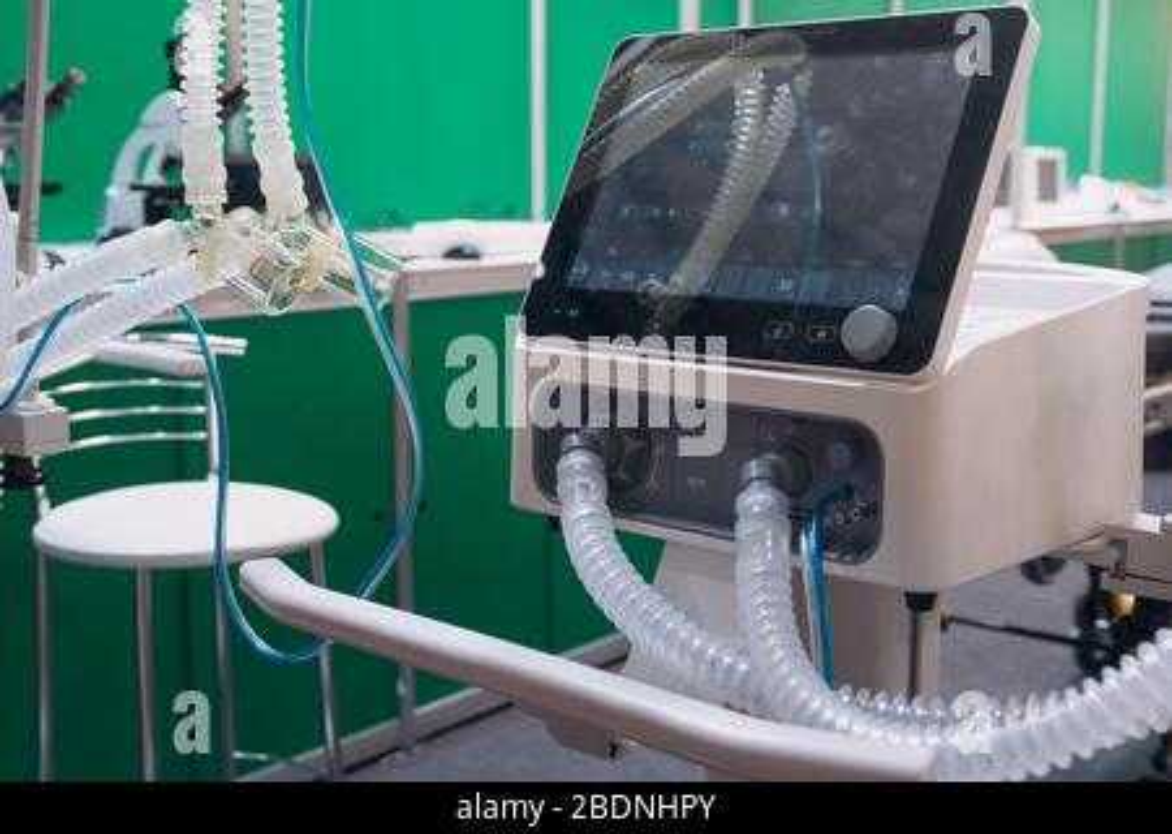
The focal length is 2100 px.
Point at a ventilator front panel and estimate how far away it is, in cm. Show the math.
Position in the image: (785, 191)
Endpoints: (530, 295), (1004, 108)
Size in pixels = sqrt((1004 - 530)^2 + (295 - 108)^2) = 510 px
True size: about 34.3 cm
Distance from the camera = focal length * true size / size in pixels = 2100 * 34.3 / 510 = 141.2 cm
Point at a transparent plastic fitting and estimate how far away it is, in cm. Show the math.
Position in the image: (287, 261)
Endpoints: (199, 251), (397, 274)
Size in pixels = sqrt((397 - 199)^2 + (274 - 251)^2) = 199 px
True size: about 13.4 cm
Distance from the camera = focal length * true size / size in pixels = 2100 * 13.4 / 199 = 141.4 cm
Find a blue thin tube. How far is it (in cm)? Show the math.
Position in the image: (821, 577)
Endpoints: (824, 496), (832, 686)
Size in pixels = sqrt((832 - 824)^2 + (686 - 496)^2) = 190 px
True size: about 12.4 cm
Distance from the camera = focal length * true size / size in pixels = 2100 * 12.4 / 190 = 137.1 cm
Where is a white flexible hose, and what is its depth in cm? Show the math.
Position in the image: (639, 598)
Endpoints: (558, 462), (738, 707)
Size in pixels = sqrt((738 - 558)^2 + (707 - 462)^2) = 304 px
True size: about 20.2 cm
Distance from the camera = focal length * true size / size in pixels = 2100 * 20.2 / 304 = 139.5 cm
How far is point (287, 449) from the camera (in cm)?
311.7
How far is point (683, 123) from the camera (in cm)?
148.1
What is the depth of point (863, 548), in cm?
136.4
